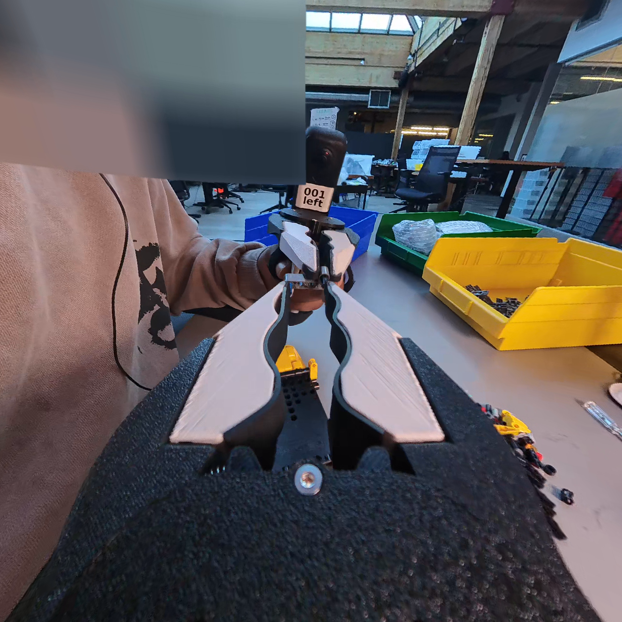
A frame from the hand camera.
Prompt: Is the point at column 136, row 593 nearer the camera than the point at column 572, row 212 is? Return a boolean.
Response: True

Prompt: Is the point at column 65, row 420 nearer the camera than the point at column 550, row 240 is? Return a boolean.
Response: True

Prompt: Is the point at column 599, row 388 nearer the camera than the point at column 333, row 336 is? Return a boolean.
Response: False

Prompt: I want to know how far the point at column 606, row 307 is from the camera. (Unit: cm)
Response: 33 centimetres

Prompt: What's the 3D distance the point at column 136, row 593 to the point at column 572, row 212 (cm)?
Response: 620 centimetres

